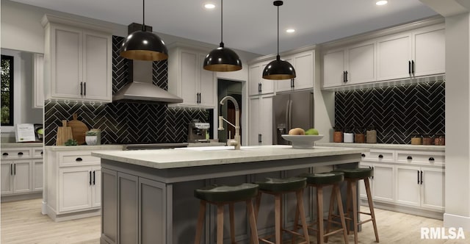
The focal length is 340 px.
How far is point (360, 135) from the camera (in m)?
5.582
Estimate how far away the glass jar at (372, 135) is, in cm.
541.0
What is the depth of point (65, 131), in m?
4.684
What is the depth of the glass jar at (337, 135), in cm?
582.0
